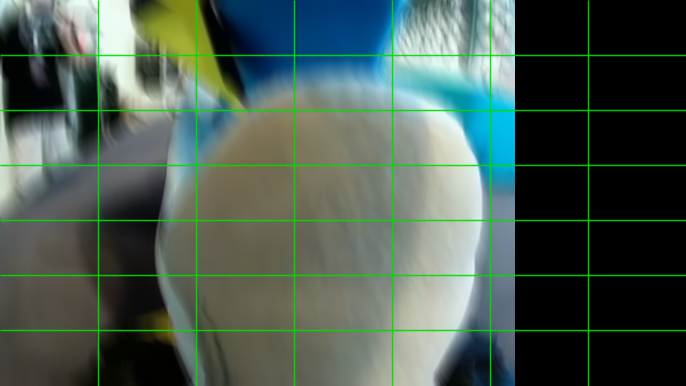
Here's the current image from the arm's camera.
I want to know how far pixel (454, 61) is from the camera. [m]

around 4.28 meters

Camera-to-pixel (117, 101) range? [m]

around 3.13 meters

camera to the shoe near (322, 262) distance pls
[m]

around 0.04 meters

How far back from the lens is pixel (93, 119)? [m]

around 2.52 meters

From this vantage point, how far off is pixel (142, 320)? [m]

around 0.13 meters

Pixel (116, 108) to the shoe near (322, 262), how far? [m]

around 3.76 meters

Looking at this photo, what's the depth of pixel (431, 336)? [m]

around 0.04 meters

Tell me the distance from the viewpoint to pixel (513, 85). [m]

around 3.03 meters

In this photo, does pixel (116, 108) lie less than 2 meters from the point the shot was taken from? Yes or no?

no

